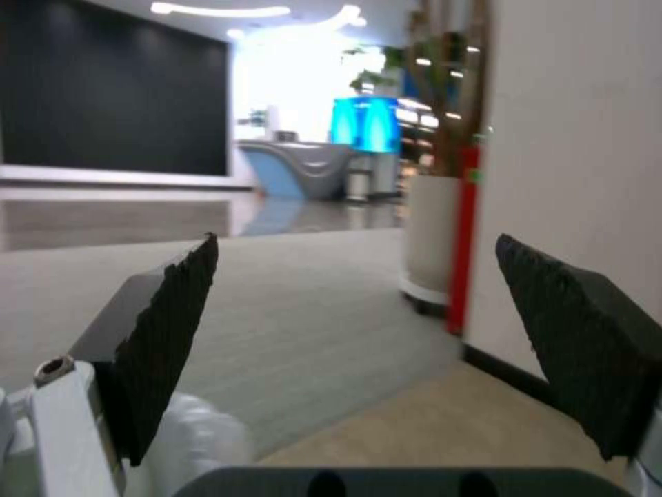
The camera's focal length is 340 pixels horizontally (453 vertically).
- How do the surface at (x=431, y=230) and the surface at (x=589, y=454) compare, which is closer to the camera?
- The surface at (x=589, y=454).
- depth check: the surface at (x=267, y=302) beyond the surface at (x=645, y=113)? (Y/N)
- Y.
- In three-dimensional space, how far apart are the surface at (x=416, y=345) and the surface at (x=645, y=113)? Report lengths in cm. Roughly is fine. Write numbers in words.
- Eighty-nine centimetres.
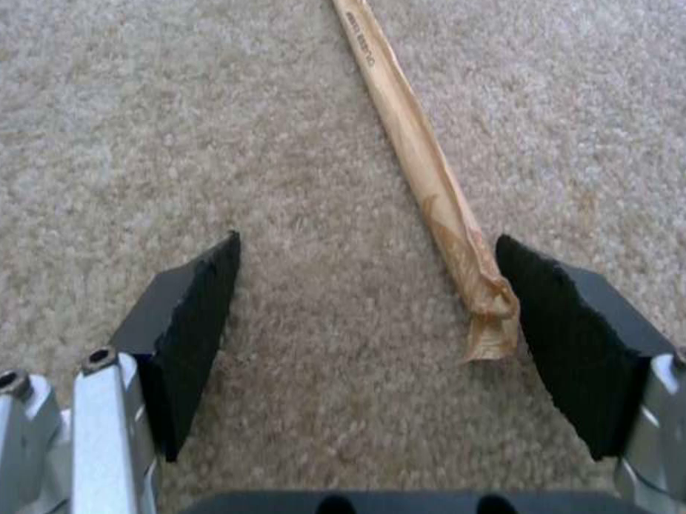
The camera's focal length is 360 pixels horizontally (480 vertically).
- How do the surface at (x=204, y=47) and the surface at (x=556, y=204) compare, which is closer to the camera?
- The surface at (x=556, y=204).
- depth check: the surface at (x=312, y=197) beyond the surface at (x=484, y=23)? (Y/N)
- N.
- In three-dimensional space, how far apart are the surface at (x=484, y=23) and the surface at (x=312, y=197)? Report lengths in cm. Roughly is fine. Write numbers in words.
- Fourteen centimetres.
